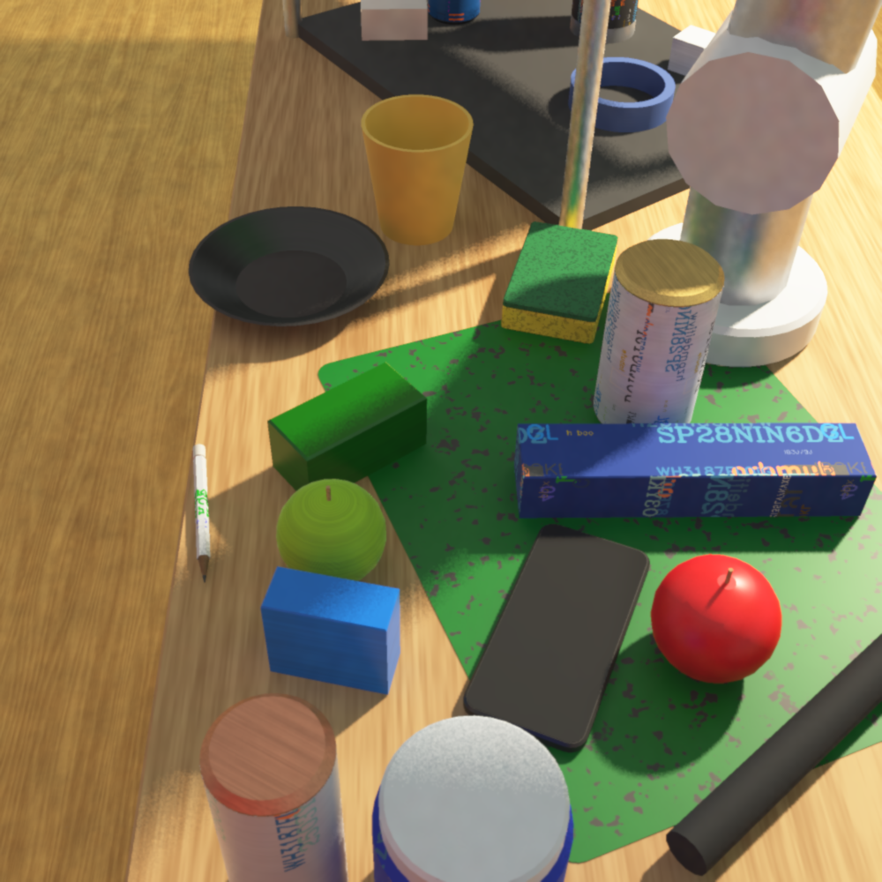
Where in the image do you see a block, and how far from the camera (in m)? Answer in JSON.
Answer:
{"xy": [349, 429], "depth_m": 0.694}

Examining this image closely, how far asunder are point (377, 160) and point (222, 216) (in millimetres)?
1441

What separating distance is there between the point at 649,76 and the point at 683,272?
0.43 m

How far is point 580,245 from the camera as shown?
2.834 ft

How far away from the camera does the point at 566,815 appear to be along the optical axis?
461mm

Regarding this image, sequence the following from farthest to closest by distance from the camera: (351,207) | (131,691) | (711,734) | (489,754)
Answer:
1. (131,691)
2. (351,207)
3. (711,734)
4. (489,754)

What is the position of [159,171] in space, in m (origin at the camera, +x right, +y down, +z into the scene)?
(-0.577, -0.552, 2.336)

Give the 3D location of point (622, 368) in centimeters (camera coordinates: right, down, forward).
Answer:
(11.3, -4.6, 71.4)

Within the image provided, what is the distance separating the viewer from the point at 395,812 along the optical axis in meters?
0.46

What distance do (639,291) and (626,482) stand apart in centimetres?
11.4

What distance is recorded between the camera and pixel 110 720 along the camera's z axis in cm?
144.0

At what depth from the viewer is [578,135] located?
2.752ft

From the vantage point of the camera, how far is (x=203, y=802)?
569mm

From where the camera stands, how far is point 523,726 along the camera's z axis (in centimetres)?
59.3

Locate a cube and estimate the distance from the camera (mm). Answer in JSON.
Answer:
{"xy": [688, 48], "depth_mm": 1064}

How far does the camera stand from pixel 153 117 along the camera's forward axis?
8.158ft

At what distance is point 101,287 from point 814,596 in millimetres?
1666

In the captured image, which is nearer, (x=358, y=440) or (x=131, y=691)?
(x=358, y=440)

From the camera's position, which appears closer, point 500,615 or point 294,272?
point 500,615
